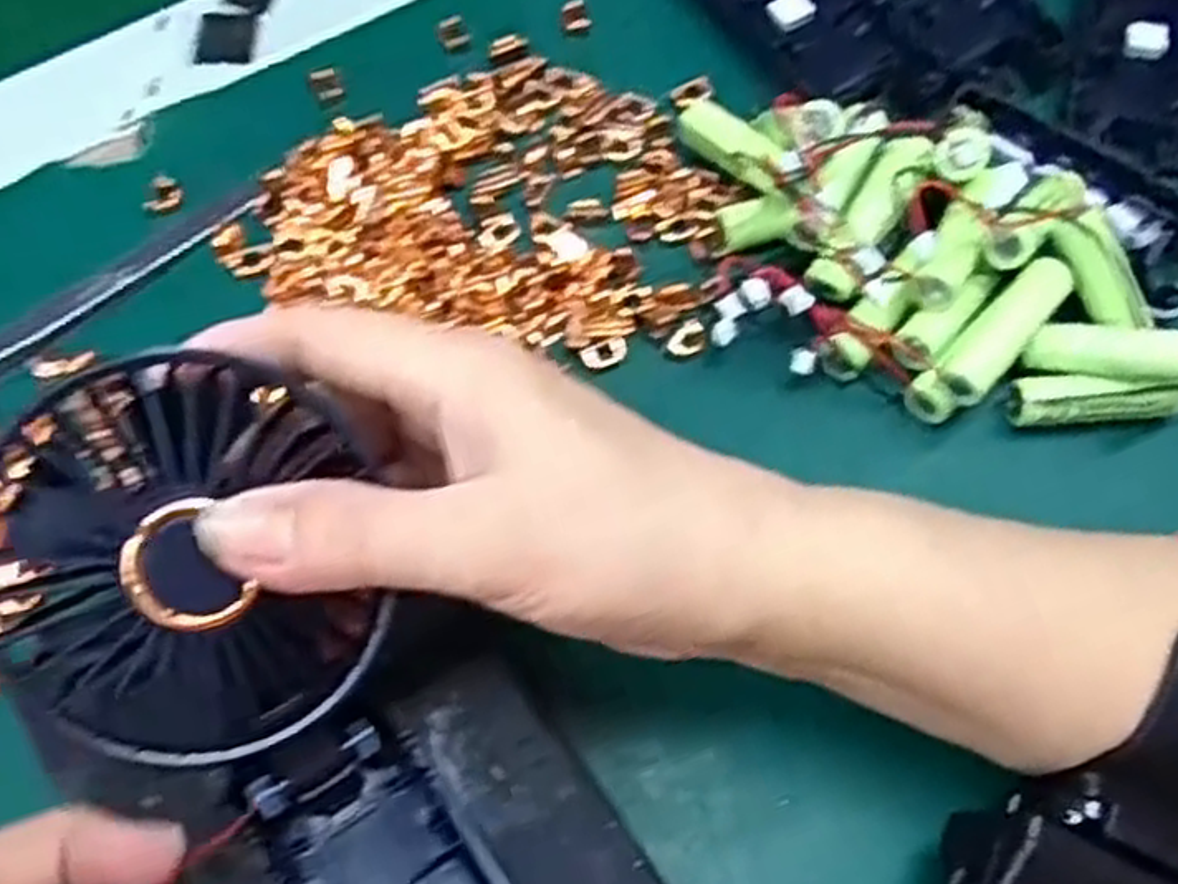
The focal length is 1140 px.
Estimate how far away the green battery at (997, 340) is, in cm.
33.3
